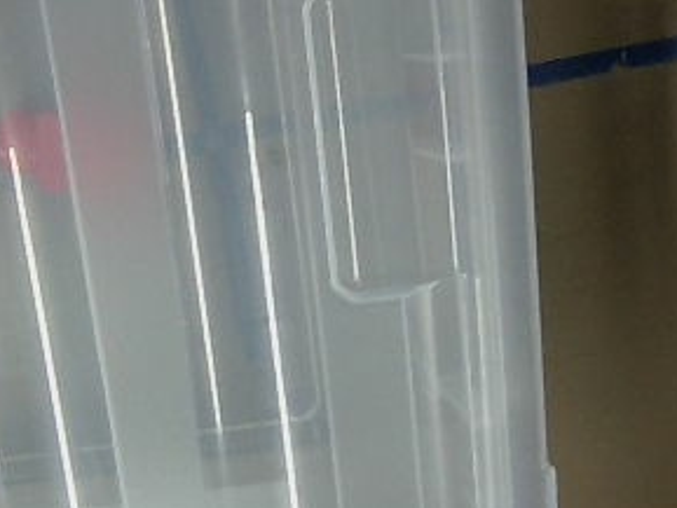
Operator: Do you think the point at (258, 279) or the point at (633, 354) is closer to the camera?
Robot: The point at (258, 279)
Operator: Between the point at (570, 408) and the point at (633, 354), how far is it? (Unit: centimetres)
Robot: Roughly 3.8 cm
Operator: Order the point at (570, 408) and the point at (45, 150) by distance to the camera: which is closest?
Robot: The point at (45, 150)
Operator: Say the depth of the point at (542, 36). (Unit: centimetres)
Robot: Roughly 46.4 cm
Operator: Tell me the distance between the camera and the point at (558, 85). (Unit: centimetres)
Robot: Roughly 47.0 cm
